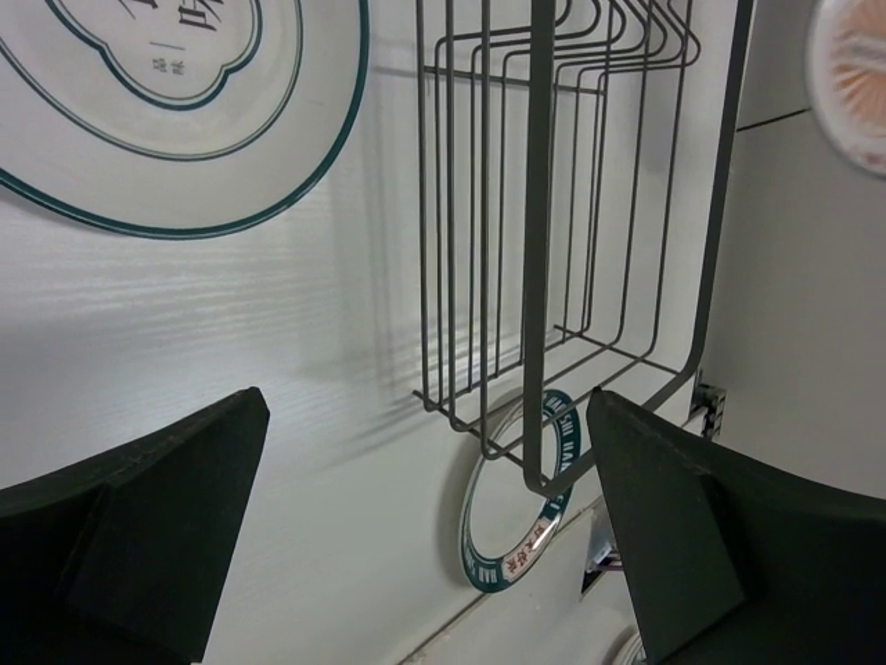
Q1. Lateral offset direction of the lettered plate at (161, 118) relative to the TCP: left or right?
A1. left

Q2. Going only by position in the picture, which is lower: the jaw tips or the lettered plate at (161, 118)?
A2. the jaw tips

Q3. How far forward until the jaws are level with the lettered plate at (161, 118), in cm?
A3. 11.1

